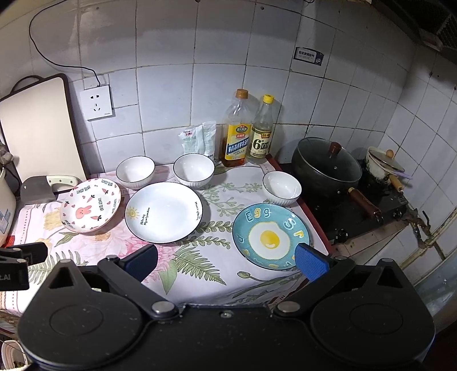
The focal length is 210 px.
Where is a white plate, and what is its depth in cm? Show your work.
Position in the image: (163, 212)
Edge pixels: (125, 220), (202, 204)
Span in pixels = sqrt((202 - 125)^2 + (220 - 204)^2) = 79 px
Physical span: about 20.6 cm
Distance from the camera = focal length * physical span / span in pixels = 210 * 20.6 / 79 = 54.8 cm
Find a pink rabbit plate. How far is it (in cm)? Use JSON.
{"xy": [90, 207], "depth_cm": 52.8}
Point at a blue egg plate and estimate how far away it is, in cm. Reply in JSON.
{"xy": [270, 235], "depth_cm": 54.0}
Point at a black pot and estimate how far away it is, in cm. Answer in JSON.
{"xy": [328, 168], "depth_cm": 60.7}
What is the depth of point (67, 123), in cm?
43.8
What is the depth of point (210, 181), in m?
0.66
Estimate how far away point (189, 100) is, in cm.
56.5
